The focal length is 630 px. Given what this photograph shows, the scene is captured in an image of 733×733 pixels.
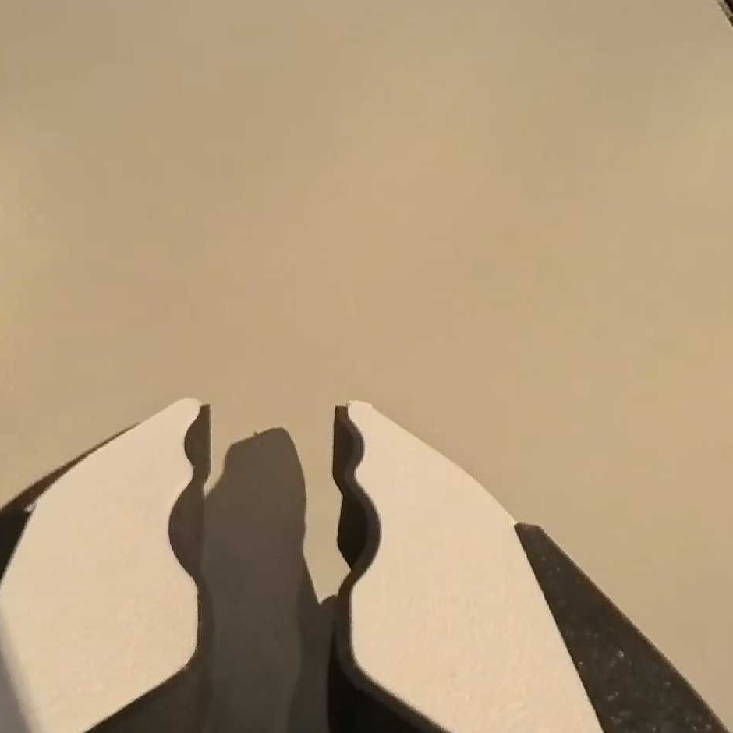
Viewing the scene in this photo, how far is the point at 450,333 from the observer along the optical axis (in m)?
0.214

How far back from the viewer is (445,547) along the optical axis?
0.282 ft

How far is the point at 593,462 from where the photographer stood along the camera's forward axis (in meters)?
0.222

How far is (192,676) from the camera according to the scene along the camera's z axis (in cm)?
6.6

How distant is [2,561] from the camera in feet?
0.242

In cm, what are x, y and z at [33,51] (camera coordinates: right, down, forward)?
(-9.6, -8.7, 17.9)

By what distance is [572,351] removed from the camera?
0.791 ft

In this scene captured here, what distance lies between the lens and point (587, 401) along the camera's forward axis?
0.234 metres

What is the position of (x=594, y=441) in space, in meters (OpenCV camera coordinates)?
(0.076, 0.029, 0.226)

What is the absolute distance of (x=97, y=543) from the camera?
3.10 inches

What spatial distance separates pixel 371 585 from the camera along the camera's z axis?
0.078m

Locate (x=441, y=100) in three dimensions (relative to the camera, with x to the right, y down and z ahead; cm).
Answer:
(2.6, -9.9, 26.5)
